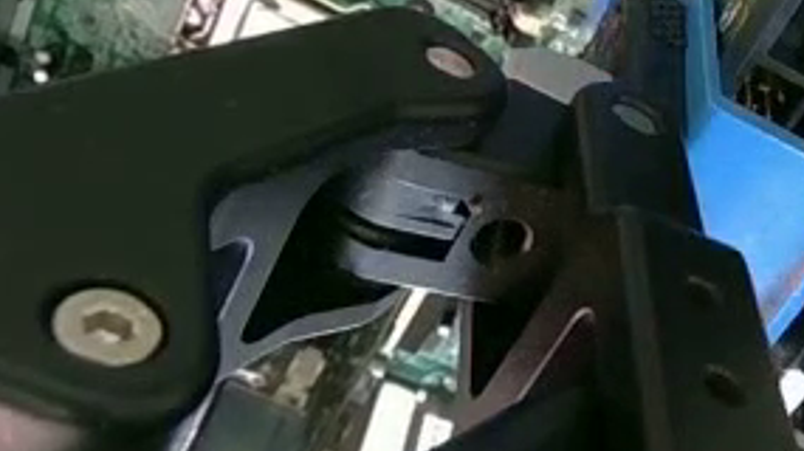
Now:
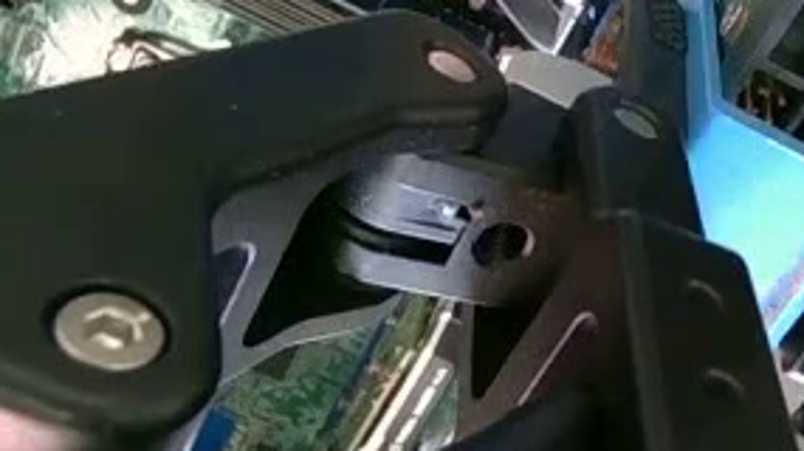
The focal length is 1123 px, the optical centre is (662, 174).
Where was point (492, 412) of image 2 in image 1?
on the gripper
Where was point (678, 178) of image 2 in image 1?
on the gripper
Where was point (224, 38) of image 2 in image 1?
out of view
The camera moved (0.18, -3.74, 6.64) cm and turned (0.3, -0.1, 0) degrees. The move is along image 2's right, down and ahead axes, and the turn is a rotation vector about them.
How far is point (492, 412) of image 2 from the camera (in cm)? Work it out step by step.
Same point in image 1: it moves with the camera, so can't triangulate
Depth ~ 11.2 cm
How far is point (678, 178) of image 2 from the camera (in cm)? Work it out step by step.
Same point in image 1: it moves with the camera, so can't triangulate
Depth ~ 11.2 cm
